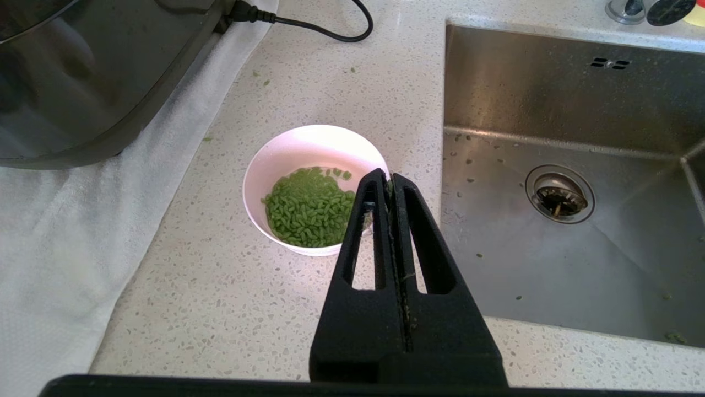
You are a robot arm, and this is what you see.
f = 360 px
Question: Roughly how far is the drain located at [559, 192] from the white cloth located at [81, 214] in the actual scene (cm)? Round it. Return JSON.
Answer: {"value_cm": 61}

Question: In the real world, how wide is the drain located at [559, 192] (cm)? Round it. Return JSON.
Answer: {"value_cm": 11}

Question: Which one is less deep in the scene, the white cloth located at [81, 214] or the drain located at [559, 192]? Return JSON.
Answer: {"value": "white cloth"}

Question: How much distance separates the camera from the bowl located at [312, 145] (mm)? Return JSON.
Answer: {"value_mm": 307}

